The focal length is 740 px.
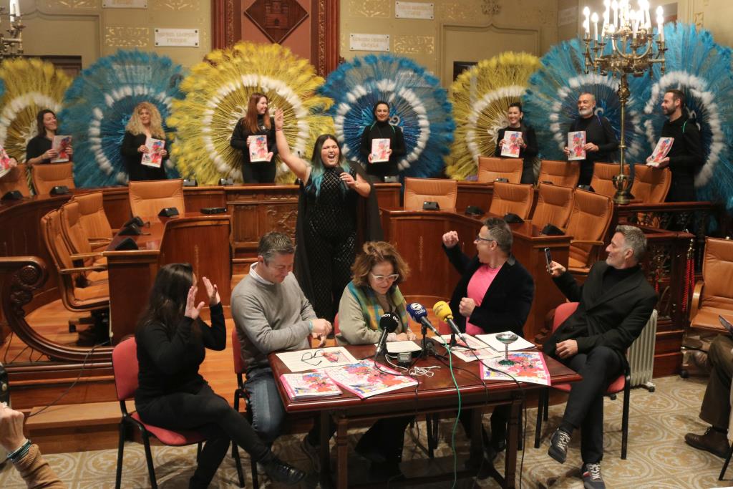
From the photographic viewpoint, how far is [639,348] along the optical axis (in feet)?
15.6

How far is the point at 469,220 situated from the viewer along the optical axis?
603cm

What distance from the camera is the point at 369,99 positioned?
8.58 metres

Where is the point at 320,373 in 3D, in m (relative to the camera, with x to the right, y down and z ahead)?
(-0.20, 0.55, 3.15)

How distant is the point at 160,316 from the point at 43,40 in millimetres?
7480

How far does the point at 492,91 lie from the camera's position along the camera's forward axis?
901cm

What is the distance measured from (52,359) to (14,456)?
2328 mm

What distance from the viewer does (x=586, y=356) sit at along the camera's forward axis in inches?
150

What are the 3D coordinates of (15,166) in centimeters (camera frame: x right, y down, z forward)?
(-316, -70, 664)

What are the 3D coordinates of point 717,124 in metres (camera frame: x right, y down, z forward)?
(2.99, -1.02, 6.28)

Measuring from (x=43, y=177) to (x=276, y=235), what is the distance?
194 inches

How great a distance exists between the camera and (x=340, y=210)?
188 inches

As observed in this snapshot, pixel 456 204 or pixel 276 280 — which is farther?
pixel 456 204

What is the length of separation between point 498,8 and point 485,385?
852cm

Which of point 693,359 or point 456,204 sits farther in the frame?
point 456,204

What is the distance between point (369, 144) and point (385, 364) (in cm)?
529

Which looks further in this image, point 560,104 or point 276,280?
point 560,104

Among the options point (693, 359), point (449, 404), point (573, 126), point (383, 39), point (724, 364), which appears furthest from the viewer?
point (383, 39)

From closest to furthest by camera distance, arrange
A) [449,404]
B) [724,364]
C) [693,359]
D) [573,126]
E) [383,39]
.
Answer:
1. [449,404]
2. [724,364]
3. [693,359]
4. [573,126]
5. [383,39]

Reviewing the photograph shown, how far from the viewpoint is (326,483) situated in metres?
3.44

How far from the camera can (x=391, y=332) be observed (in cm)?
367

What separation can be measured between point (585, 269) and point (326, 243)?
1931mm

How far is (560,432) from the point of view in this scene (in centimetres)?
354
